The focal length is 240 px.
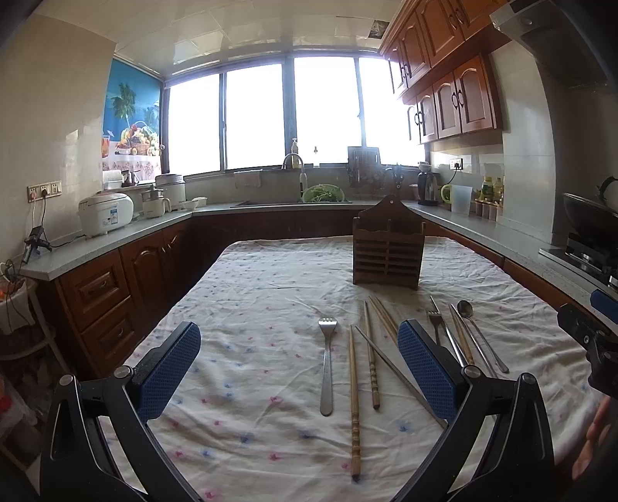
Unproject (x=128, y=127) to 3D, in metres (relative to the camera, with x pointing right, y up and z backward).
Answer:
(-1.469, 1.095, -1.464)

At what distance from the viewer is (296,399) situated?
222mm

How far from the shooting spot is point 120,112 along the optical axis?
4.301ft

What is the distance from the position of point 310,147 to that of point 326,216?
3.004 feet

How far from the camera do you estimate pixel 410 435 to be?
158mm

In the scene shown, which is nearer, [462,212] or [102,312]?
[102,312]

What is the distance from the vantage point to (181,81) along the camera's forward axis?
71.98 inches

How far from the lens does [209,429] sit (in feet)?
0.576

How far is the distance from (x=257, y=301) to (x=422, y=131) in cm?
180.4

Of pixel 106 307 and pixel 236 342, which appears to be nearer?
pixel 236 342

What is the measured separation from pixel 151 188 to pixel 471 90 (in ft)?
6.819

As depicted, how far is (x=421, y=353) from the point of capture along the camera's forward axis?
3.15 inches

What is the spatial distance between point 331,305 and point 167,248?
3.858 ft

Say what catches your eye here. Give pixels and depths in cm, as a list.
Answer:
- fork (326,363): 27.6 cm

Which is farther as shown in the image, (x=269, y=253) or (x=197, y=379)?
(x=269, y=253)

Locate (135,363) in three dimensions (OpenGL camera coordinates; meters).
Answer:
(-0.228, -0.156, -0.254)

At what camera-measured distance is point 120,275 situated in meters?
0.857

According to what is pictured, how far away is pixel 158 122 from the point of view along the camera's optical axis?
190.1cm
